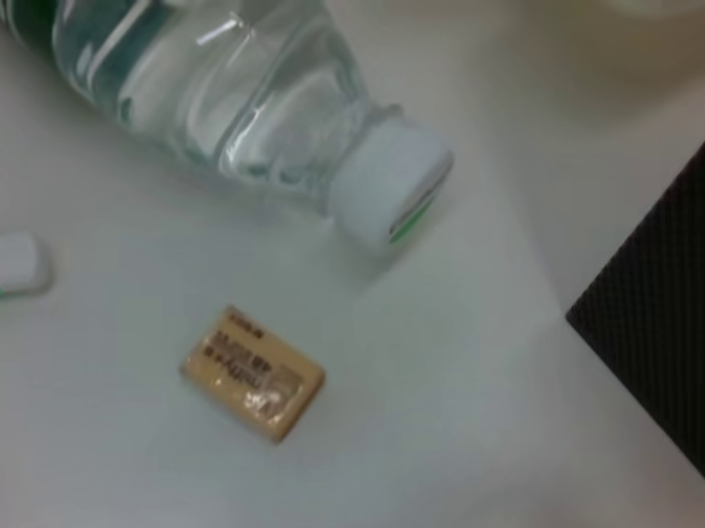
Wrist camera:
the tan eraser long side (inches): 1.2
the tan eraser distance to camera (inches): 8.6
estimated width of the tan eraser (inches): 0.9
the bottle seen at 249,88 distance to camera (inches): 8.1
